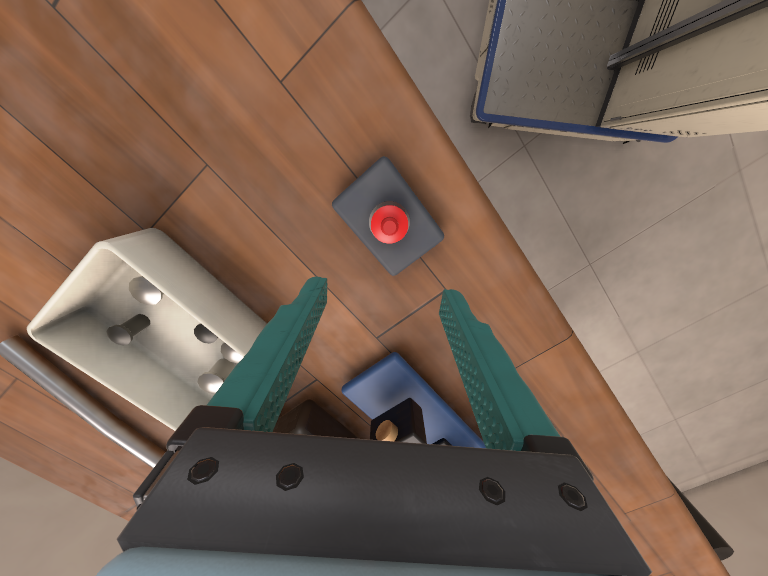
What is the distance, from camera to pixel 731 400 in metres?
1.418

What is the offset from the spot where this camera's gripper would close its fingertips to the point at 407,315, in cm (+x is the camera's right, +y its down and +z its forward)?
(2.4, 2.4, 12.3)

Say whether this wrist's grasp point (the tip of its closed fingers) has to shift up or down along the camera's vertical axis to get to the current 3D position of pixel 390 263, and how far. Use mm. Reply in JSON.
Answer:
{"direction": "up", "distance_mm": 27}

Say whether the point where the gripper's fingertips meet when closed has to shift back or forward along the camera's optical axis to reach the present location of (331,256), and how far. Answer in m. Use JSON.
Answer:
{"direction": "forward", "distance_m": 0.098}

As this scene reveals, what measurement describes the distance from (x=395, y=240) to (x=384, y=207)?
27 millimetres

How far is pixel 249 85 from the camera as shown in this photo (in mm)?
213

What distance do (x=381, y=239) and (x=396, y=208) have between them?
2.7cm

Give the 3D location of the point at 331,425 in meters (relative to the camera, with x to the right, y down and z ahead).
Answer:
(-0.061, 0.161, 0.329)

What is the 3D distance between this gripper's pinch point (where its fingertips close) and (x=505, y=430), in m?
0.101

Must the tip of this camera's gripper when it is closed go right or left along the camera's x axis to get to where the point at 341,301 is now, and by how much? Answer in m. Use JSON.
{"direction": "left", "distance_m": 0.043}

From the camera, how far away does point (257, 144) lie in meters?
0.229

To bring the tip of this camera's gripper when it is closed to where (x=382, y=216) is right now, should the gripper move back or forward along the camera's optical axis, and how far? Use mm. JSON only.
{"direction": "forward", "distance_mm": 50}

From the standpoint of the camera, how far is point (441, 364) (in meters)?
0.316

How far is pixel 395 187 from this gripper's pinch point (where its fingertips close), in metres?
0.102

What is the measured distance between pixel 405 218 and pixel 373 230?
27mm

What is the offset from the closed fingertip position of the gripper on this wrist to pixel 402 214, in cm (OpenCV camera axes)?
(1.4, -6.2, 5.1)

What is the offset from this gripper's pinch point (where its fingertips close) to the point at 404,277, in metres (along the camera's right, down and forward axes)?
(0.020, -0.015, 0.106)

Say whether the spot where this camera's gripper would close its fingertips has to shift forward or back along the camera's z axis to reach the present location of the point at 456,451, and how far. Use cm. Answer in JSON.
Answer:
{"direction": "back", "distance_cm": 11.0}

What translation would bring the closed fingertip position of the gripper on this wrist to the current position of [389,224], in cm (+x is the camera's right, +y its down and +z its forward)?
(0.4, -5.3, 4.6)

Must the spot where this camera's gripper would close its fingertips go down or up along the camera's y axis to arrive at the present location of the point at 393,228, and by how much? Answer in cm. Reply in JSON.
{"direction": "up", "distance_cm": 5.0}
